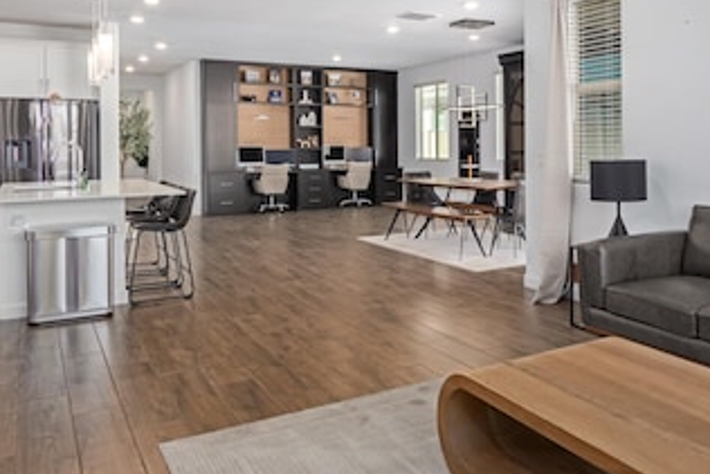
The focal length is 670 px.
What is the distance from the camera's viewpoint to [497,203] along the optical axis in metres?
8.10

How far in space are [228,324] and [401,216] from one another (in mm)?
6398

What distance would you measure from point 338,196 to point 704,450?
11.6 metres

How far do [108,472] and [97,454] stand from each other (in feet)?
0.64

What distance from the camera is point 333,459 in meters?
2.87

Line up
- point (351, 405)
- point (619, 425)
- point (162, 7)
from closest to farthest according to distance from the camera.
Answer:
point (619, 425) → point (351, 405) → point (162, 7)

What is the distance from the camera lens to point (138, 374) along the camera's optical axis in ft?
13.4

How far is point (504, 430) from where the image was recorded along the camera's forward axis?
2600 mm

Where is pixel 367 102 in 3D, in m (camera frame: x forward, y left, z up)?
(13.44, -0.28, 2.75)

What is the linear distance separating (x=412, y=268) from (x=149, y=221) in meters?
2.44

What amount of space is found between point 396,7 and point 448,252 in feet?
9.16

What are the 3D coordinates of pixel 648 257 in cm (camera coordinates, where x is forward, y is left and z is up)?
(382, -175, -13)

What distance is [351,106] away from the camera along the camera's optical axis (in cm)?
1335

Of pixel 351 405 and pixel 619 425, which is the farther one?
pixel 351 405

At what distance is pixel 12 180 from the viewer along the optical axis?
8.09m

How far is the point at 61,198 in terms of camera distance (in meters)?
5.32

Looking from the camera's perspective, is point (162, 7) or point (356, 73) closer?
point (162, 7)

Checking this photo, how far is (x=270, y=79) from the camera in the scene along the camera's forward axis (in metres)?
12.8

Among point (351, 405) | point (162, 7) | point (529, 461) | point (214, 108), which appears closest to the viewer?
point (529, 461)

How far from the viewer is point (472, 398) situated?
2539 millimetres

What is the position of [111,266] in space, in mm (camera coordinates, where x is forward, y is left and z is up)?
(5525, 1790, -178)

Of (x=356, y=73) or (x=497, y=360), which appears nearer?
(x=497, y=360)

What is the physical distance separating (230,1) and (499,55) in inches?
191
